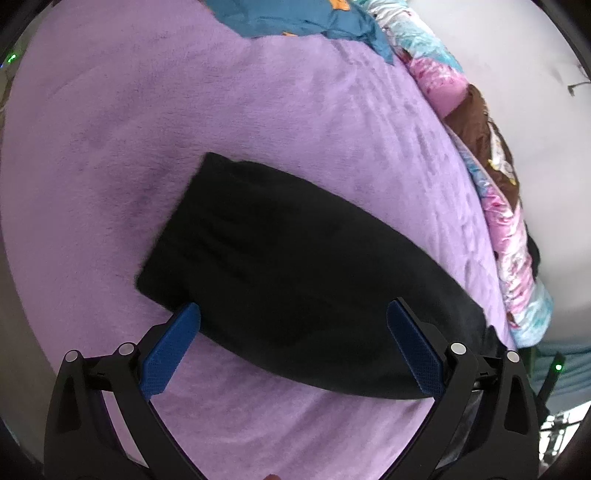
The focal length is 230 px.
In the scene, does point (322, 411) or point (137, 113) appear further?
point (322, 411)

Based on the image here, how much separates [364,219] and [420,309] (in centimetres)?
12.3

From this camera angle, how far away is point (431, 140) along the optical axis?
0.460 m

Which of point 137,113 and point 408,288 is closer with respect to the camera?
point 137,113

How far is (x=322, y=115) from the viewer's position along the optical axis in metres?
0.215

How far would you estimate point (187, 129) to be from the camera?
13.4 centimetres

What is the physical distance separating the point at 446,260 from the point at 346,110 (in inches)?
11.09

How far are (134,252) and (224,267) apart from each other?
0.054 m

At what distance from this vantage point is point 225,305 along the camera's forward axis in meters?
0.122

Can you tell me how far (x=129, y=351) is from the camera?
6.1 centimetres

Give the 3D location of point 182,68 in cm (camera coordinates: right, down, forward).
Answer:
(-9.5, -15.1, 13.9)

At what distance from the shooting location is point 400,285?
0.649 ft

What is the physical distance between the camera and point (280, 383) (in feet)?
0.424

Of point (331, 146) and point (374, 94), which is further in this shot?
point (374, 94)

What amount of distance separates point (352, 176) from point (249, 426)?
230mm

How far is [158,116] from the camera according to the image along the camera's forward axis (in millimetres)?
123

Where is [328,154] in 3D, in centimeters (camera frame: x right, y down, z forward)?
(3.5, -8.1, 20.1)
